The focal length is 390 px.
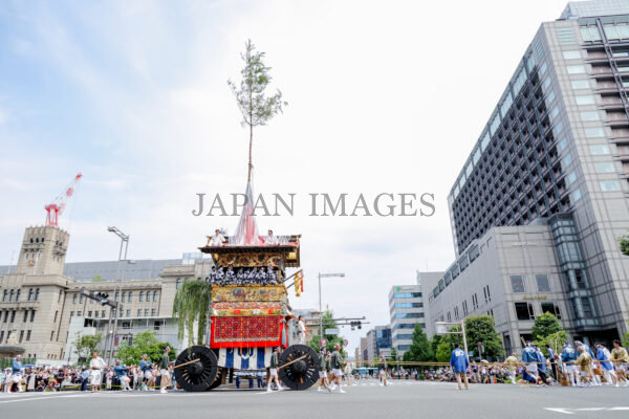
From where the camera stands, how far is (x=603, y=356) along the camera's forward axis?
16.8 m

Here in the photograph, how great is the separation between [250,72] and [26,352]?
81.1 metres

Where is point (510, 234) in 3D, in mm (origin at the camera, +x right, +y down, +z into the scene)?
(27713, 3492, 54906)

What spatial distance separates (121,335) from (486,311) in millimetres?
64314

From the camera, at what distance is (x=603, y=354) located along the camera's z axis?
1678 cm

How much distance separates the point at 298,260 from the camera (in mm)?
21672

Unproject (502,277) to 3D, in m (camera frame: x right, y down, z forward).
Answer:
(25.81, 9.27, 53.12)

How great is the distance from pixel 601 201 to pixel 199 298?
5036 cm

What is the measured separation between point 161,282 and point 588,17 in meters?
87.5

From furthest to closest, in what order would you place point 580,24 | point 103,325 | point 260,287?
point 103,325 → point 580,24 → point 260,287

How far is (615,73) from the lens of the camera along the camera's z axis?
54.9m

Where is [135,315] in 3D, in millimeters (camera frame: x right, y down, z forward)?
(-36107, 21495, 78250)

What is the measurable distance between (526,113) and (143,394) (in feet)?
220

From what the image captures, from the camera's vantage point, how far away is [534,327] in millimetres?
45906

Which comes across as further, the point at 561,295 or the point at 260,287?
the point at 561,295

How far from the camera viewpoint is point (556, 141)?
55.4 metres

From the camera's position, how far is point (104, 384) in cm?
2806

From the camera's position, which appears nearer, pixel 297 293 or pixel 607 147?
pixel 297 293

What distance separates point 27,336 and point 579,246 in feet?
322

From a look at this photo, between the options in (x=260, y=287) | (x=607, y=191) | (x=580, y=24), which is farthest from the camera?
(x=580, y=24)

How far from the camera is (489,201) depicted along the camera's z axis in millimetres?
77438

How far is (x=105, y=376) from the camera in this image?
3006 cm

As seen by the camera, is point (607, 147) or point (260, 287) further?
point (607, 147)
